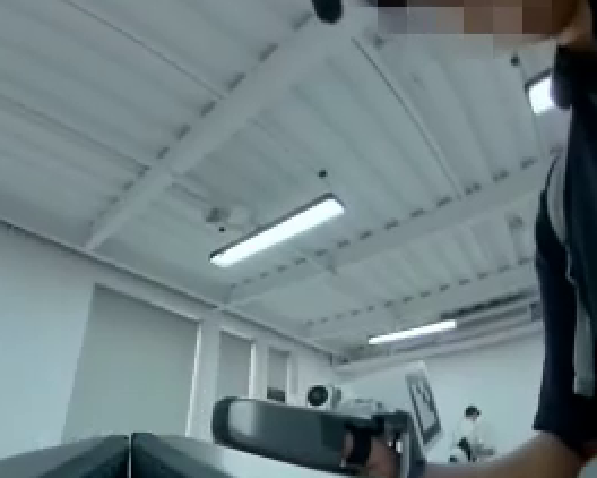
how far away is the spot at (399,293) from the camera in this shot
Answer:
Somewhere near 4542 millimetres.
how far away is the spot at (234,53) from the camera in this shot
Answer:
Somewhere near 1710 millimetres.
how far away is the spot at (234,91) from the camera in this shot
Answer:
Somewhere near 1868 millimetres.
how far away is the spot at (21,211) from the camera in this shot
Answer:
Somewhere near 2306 millimetres.
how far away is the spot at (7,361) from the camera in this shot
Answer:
Somewhere near 1922 millimetres.
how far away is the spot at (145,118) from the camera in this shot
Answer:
Somewhere near 1933 millimetres.
